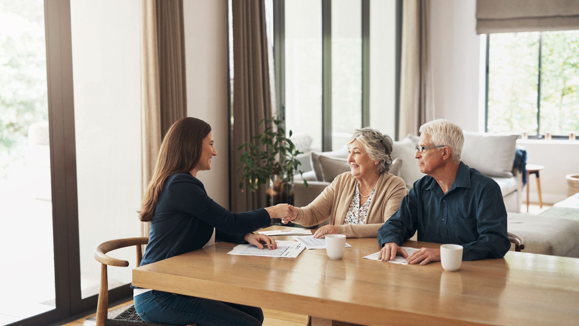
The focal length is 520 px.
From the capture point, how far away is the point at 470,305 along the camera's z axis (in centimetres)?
135

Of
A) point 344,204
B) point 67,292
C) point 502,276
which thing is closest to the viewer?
point 502,276

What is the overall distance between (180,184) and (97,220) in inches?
66.4

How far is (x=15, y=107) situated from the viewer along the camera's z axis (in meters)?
2.88

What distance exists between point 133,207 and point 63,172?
57 centimetres

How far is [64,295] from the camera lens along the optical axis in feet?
10.2

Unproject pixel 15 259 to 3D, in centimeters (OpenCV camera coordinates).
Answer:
(-153, 54, 290)

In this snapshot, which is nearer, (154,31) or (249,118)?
(154,31)

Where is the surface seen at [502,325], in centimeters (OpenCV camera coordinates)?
(50, 38, 123)

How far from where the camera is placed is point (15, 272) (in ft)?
9.53

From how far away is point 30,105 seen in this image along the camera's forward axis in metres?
2.95

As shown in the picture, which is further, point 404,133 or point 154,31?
point 404,133

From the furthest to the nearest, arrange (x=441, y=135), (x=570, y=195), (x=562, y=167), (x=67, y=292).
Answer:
(x=562, y=167), (x=570, y=195), (x=67, y=292), (x=441, y=135)

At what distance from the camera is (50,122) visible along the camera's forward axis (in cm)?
302

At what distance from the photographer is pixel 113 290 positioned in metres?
3.45

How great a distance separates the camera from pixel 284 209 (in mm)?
2268

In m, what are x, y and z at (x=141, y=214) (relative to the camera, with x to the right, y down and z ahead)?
(-0.56, 0.19, 1.97)

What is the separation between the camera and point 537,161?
7.16 m

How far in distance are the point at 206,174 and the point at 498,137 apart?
10.7 ft

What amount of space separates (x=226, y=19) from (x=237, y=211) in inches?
62.8

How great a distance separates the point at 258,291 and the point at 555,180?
6671mm

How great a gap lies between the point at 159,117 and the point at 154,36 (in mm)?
517
